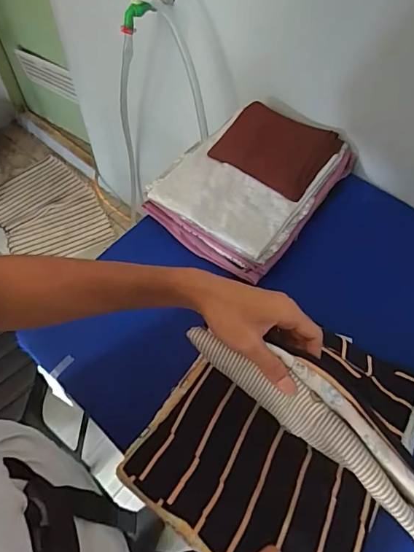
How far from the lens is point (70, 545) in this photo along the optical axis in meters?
0.41

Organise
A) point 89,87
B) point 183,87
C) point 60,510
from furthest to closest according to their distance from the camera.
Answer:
point 89,87, point 183,87, point 60,510

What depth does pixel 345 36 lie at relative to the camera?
2.875ft

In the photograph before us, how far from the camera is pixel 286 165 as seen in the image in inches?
29.78

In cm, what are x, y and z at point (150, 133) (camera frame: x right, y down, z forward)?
(-19.7, -50.5, 141.5)

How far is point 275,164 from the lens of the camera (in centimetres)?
75.9

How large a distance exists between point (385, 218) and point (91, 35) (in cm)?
111.3

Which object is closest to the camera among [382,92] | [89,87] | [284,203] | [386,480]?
[386,480]

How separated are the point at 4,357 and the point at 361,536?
83.5 centimetres

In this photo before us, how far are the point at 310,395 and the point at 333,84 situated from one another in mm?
907

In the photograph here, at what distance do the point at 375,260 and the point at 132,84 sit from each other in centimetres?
90.6

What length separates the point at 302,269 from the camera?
0.91 meters

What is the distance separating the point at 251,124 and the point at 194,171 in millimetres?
157

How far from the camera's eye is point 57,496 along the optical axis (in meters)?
0.42

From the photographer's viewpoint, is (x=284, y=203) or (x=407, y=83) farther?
(x=407, y=83)

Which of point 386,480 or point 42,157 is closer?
point 386,480

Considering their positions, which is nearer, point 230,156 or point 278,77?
point 230,156

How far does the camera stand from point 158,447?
1.744 ft

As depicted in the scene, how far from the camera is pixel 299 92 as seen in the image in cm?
106.4

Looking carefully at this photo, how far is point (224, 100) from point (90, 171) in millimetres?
890

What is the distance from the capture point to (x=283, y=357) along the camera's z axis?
39.4cm

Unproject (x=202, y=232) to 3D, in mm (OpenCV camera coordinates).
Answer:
(-5, -77, 708)

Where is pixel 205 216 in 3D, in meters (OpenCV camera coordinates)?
(-0.002, -0.102, 0.684)
